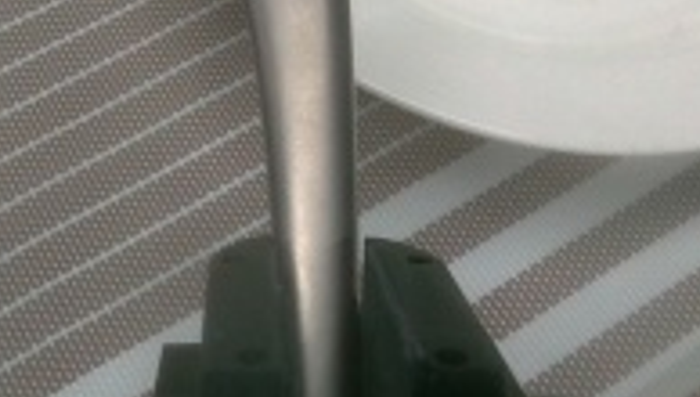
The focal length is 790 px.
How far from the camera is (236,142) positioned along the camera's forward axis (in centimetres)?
20.7

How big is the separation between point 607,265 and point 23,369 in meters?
0.146

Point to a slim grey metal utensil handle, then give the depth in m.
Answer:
(301, 149), 0.093 m

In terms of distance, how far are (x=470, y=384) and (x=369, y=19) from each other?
13.2 cm

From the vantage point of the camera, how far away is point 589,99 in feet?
0.612

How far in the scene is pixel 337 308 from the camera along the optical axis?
0.298 feet

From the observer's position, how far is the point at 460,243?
0.662 feet

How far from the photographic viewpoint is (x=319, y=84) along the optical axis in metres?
0.096

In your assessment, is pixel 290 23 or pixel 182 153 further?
pixel 182 153

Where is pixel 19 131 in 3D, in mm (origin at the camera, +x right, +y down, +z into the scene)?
(-88, -18, 202)

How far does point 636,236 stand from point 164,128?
12.5 cm

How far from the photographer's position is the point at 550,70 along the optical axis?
7.56 inches

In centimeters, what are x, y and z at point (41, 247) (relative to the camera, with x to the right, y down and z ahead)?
(-7.8, 1.2, 18.9)

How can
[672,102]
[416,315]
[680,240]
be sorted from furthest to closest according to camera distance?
1. [680,240]
2. [672,102]
3. [416,315]

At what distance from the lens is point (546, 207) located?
0.685 feet

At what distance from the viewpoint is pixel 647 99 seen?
188 mm

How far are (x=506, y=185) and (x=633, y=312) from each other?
0.043 meters

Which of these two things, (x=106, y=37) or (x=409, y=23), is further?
(x=106, y=37)
